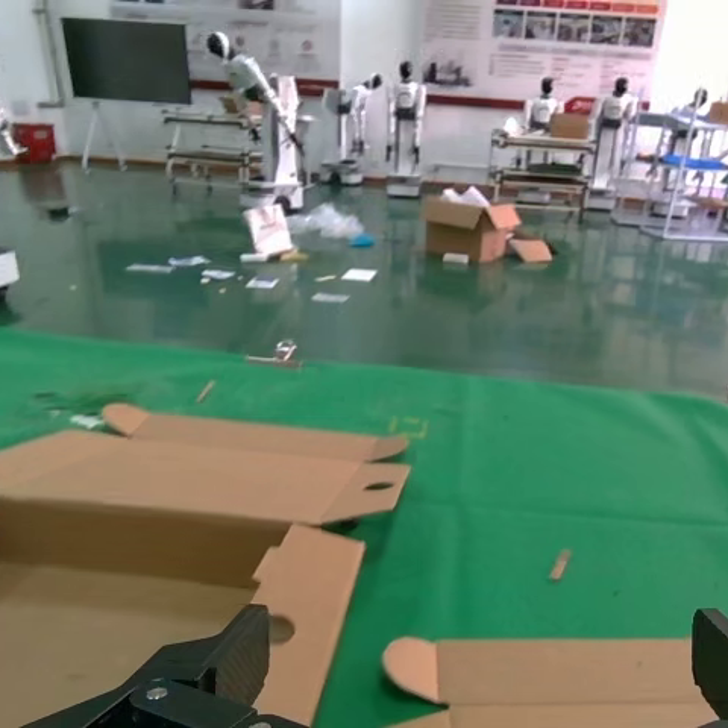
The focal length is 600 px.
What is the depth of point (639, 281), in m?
4.062
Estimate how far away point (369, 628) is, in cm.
38.2
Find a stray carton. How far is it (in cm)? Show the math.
Location: (470, 231)
Opposite edges: (427, 227), (507, 235)
Size in pixels = √((507 − 427)² + (235 − 227)²) = 80 px
Actual size ≈ 56.6 cm
Depth = focal length × actual size / size in pixels = 600 × 56.6 / 80 = 424.5 cm
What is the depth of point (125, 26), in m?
5.652
